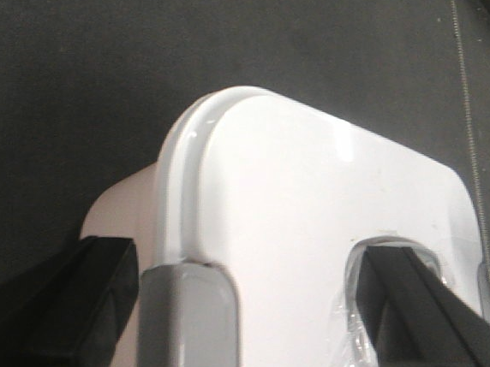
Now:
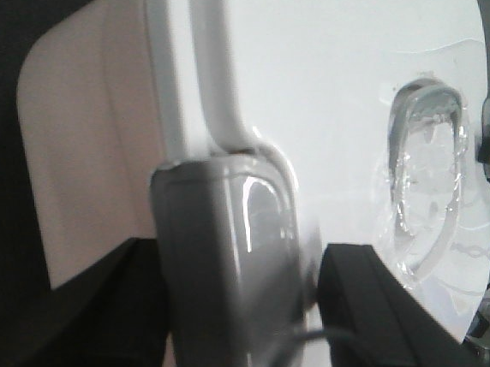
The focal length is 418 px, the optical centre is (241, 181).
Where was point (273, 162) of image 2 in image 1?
[225, 275]
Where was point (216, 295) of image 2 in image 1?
[164, 351]
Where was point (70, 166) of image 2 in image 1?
hidden
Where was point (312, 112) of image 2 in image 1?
[267, 246]
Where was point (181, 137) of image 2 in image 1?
[165, 247]
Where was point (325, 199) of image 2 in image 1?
[268, 309]
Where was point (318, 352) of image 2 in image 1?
out of view
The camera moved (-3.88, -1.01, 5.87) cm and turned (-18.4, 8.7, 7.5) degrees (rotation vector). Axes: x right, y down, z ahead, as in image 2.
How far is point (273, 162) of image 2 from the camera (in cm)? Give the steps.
Same point in image 1: (225, 275)
Lens distortion: small
With the camera's turn undone = (225, 275) rotated by (18.4, -8.7, -7.5) degrees = (165, 145)
Parallax in x = 165 - 273 = -108 px
Pixels from centre = 165 - 241 = -76 px
Depth = (focal length * move right - pixels from centre * move ahead) / parallax = (418 * (-3.88) - (-76) * 5.87) / (-108) = (-1621.84 - (-446.12)) / (-108) = -1175.72 / (-108) = 10.9 cm
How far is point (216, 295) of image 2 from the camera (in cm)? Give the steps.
Same point in image 1: (164, 351)
Lens distortion: small
With the camera's turn undone = (164, 351) rotated by (18.4, -8.7, -7.5) degrees = (118, 224)
Parallax in x = 118 - 216 = -98 px
Pixels from centre = 118 - 241 = -123 px
Depth = (focal length * move right - pixels from centre * move ahead) / parallax = (418 * (-3.88) - (-123) * 5.87) / (-98) = (-1621.84 - (-722.01)) / (-98) = -899.83 / (-98) = 9.2 cm
